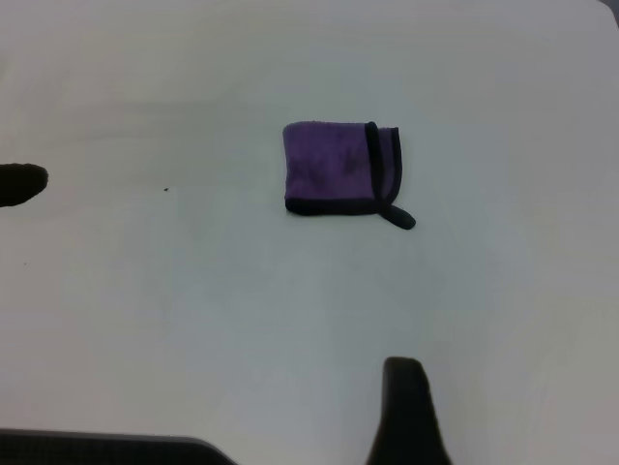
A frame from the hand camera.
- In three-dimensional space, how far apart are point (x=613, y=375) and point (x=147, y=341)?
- 38.8 cm
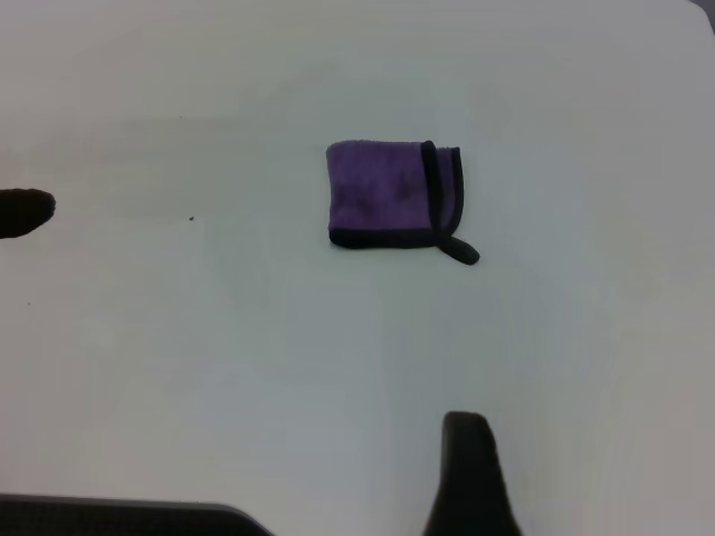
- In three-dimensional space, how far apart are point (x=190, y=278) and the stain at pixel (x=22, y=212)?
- 17.0 cm
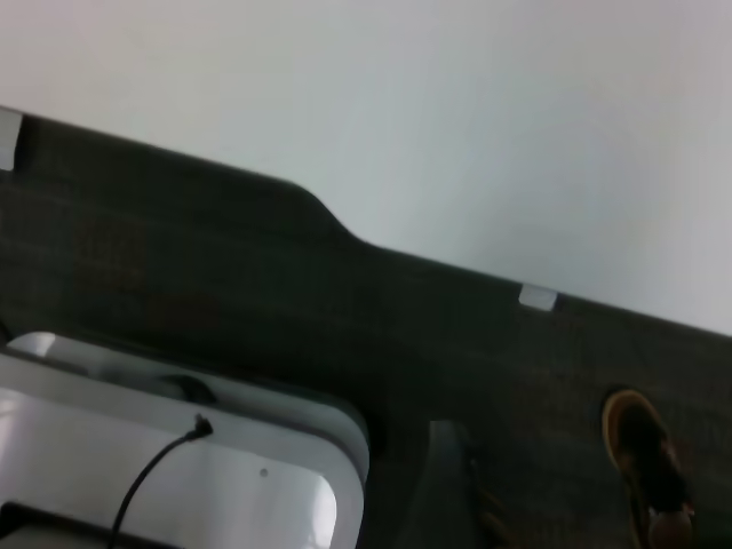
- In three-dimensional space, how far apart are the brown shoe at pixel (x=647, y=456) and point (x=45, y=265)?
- 107.6 cm
